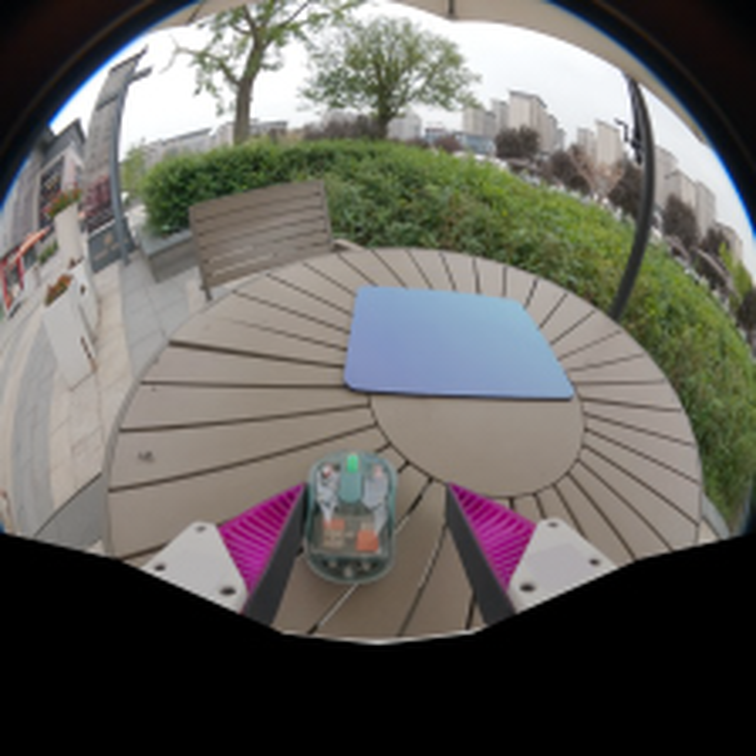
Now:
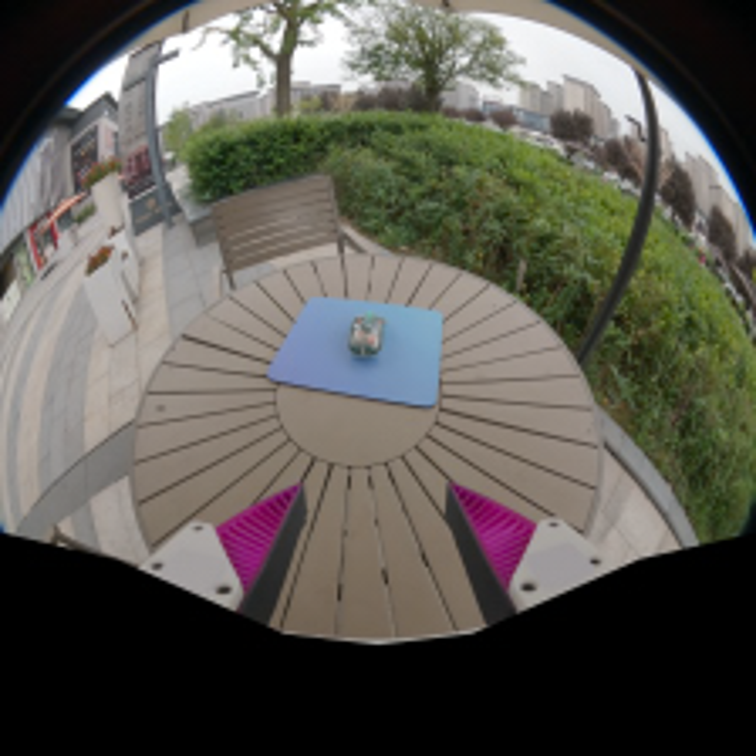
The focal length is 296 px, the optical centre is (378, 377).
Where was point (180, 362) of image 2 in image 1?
[172, 380]
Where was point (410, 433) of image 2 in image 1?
[570, 432]
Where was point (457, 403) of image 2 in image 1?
[588, 390]
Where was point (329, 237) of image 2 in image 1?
[320, 249]
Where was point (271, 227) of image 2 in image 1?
[257, 235]
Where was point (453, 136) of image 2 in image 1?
[415, 158]
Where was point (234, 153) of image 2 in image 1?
[195, 180]
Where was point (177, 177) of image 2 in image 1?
[131, 215]
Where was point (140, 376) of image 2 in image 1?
[102, 423]
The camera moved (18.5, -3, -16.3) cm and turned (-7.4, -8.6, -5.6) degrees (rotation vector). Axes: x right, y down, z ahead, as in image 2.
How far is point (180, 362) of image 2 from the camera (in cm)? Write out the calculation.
In image 1: (172, 380)
Lens distortion: too large to triangulate
Estimated depth ≈ 46.5 cm
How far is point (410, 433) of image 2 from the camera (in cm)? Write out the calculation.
In image 1: (570, 432)
Lens distortion: too large to triangulate
Estimated depth ≈ 38.9 cm
